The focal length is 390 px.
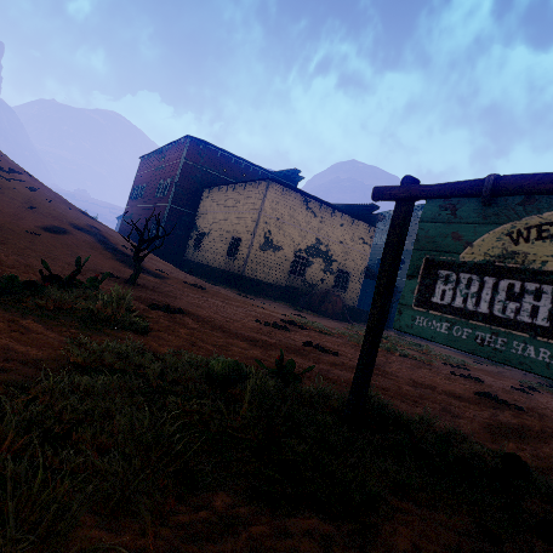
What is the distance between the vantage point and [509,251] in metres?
2.71

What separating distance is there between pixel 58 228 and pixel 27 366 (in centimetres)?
1332

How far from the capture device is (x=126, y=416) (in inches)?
85.0

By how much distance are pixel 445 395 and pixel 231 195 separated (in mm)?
22989

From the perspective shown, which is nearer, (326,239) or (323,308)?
(323,308)

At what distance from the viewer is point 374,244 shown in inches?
1884

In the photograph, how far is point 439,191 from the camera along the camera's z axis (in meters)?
3.22

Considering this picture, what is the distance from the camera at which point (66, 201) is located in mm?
18717

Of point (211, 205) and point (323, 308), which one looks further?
point (211, 205)

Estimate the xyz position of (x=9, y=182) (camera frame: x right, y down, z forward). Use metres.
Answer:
(-11.47, -4.03, 15.79)

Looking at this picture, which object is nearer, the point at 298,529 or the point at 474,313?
the point at 298,529

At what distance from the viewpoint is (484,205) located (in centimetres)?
291

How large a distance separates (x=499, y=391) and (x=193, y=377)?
27.6ft

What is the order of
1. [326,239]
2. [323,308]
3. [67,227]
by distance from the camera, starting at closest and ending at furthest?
[67,227]
[323,308]
[326,239]

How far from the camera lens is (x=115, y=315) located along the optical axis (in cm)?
467

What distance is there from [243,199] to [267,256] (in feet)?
14.8

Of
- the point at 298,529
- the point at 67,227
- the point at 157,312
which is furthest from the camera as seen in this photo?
the point at 67,227

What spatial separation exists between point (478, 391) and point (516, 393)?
7.34 feet

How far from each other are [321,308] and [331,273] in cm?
462

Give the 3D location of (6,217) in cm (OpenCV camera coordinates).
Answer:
(-917, -201, 1261)

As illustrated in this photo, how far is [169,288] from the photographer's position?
11.6 m

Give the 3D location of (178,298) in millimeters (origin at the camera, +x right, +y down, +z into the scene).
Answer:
(-2362, 519, 9303)

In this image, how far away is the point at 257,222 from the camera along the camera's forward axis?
23.6 metres
